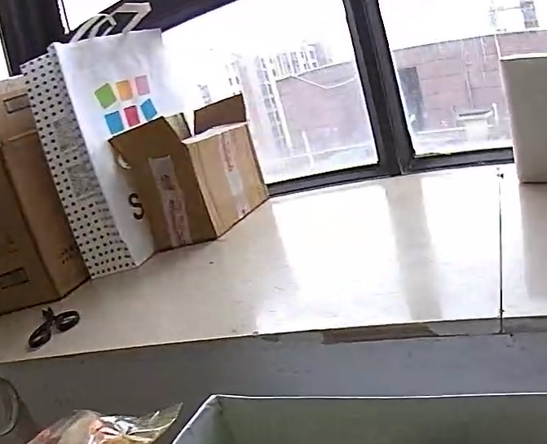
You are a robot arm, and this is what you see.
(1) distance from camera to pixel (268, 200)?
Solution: About 95.9 cm.
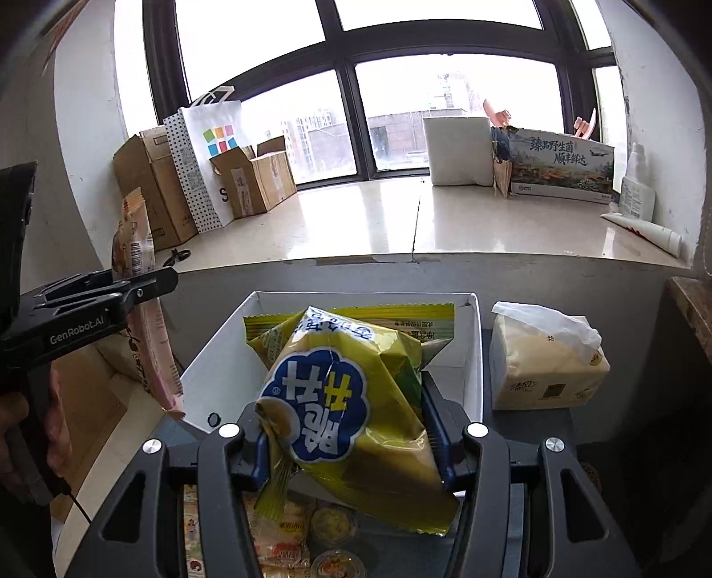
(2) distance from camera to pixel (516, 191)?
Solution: About 49.2 cm.
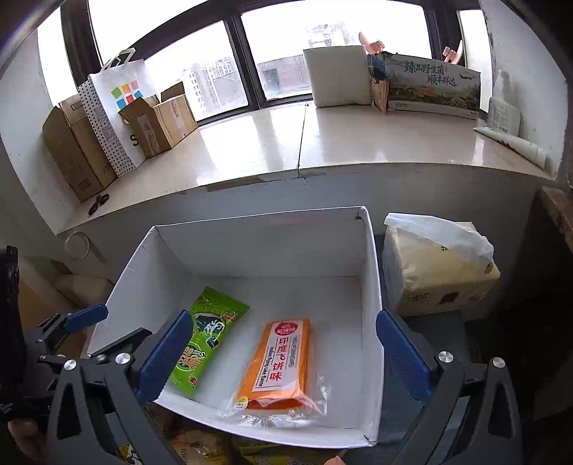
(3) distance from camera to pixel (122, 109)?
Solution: About 44.7 cm.
